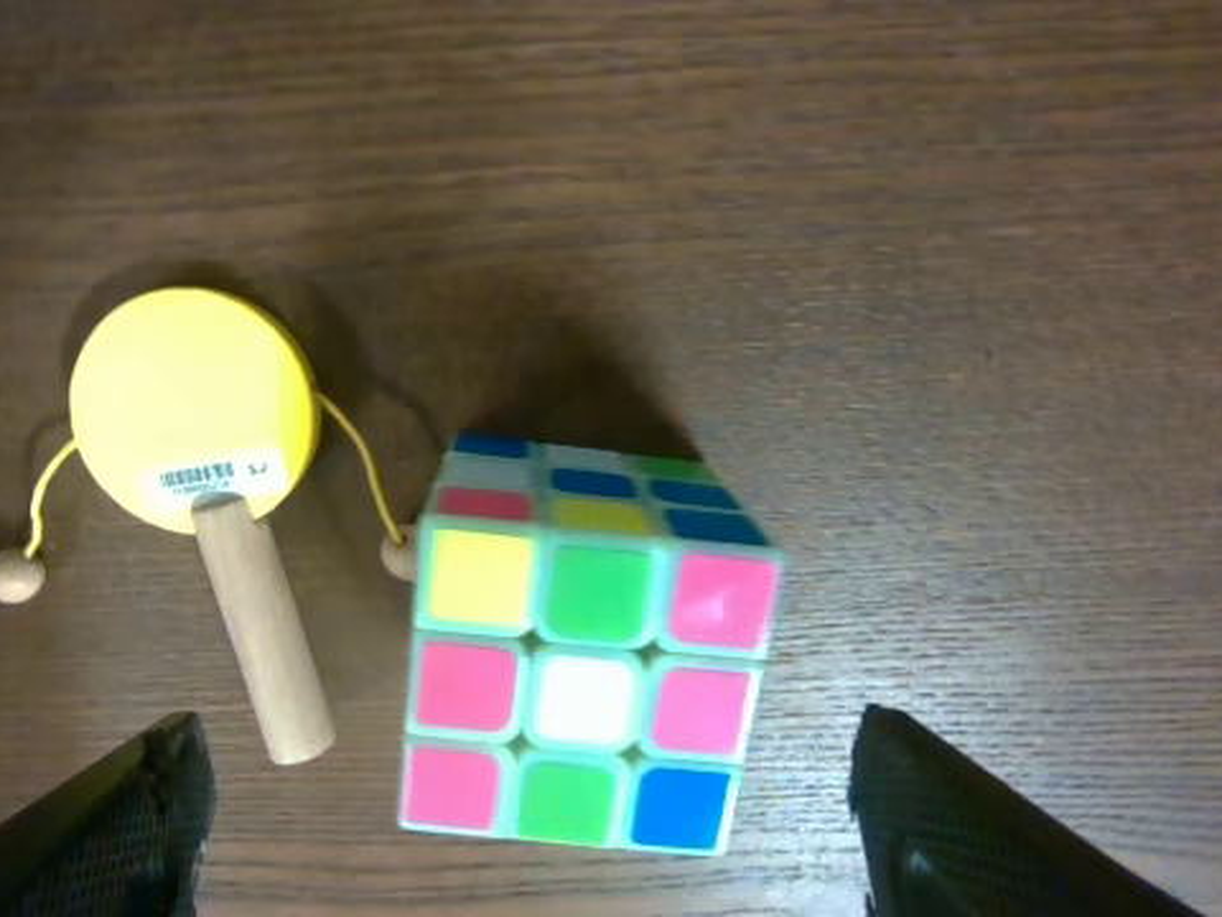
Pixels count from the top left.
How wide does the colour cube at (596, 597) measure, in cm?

It's about 5.4 centimeters across.

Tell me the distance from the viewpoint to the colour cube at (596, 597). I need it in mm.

128 millimeters from the camera.

